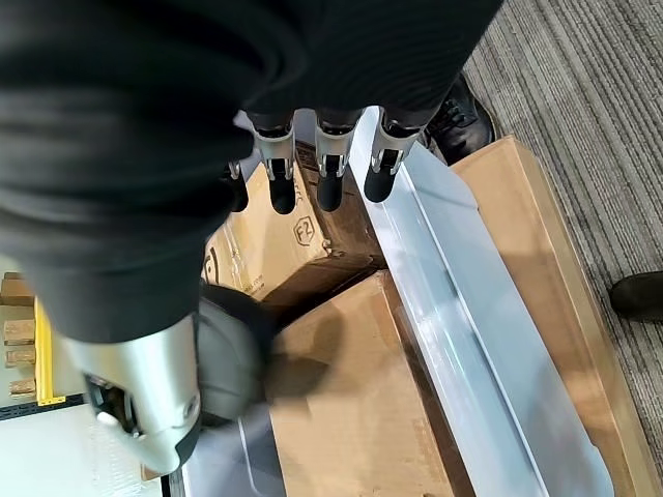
how much behind point x=53, y=244 is point x=355, y=455
Give it in centimetres. Leave out the unit. 23.2
Not the pixel distance, the real one: how far is point x=410, y=344 from point x=172, y=447 (centimetres)? Leave out the unit. 18.3
how far away is point x=172, y=447 from the camera in this shot
Give it in centimetres. Leave out the unit. 11.9
